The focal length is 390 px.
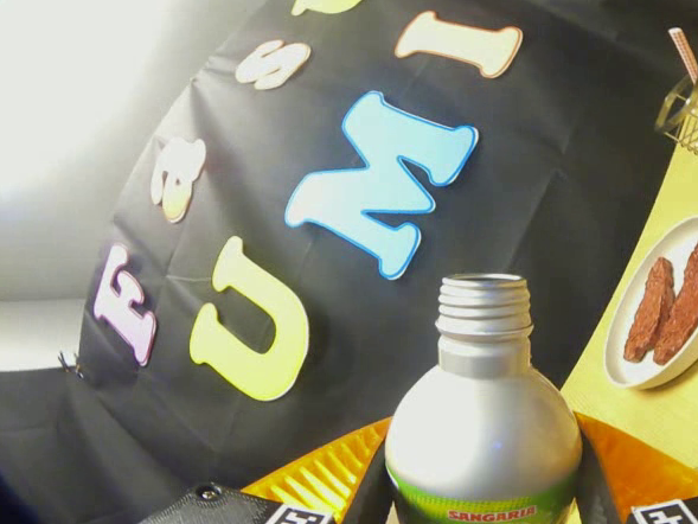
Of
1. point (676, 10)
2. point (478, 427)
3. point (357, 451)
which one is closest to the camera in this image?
point (478, 427)

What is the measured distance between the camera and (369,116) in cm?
74.4

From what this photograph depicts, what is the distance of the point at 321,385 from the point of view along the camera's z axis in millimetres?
697

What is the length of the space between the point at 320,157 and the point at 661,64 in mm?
767

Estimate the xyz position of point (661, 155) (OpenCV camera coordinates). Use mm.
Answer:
(543, -233, 508)

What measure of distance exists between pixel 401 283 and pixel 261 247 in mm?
312

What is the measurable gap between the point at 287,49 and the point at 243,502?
3.622 feet

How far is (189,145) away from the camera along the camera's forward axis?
978 mm

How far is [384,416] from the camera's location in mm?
646

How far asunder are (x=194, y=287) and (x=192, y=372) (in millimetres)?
224

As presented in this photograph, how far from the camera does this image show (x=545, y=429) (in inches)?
3.46

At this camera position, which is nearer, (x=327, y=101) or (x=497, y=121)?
(x=497, y=121)

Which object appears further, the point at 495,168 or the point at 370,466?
the point at 495,168

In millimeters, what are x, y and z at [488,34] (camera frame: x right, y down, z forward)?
(256, -579, 680)

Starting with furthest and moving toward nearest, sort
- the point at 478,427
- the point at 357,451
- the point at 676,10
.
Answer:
1. the point at 676,10
2. the point at 357,451
3. the point at 478,427

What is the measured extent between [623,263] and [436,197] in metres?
0.352

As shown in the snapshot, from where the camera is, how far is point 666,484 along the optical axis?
2.37 inches

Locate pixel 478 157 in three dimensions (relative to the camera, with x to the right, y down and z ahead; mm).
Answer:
(220, -217, 643)

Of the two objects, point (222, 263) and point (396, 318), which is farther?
point (222, 263)

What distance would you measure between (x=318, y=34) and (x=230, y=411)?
3.454 ft

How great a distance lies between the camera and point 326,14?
0.887m

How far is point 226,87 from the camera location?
3.179 feet

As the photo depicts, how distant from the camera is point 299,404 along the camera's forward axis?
71.2 cm
